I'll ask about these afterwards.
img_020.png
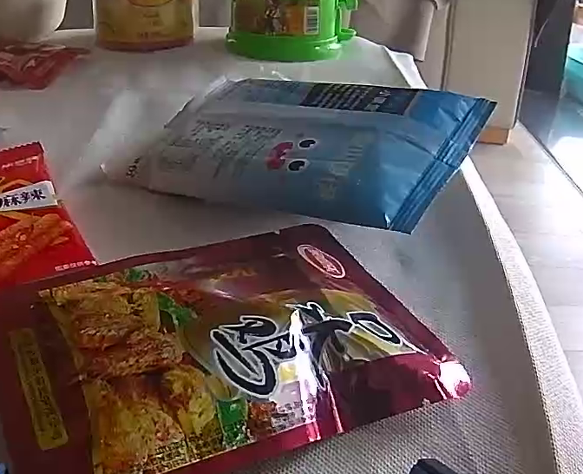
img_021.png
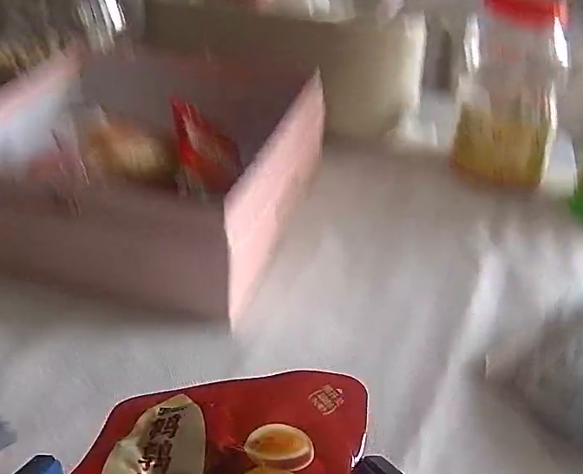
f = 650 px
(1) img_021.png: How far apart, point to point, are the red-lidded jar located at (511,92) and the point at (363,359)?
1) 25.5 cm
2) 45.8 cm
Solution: 1
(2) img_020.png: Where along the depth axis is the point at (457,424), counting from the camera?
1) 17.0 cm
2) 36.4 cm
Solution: 1
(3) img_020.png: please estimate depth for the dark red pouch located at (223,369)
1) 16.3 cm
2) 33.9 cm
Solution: 1
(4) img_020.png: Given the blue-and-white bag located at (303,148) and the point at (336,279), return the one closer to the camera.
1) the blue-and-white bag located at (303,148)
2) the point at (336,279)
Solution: 2
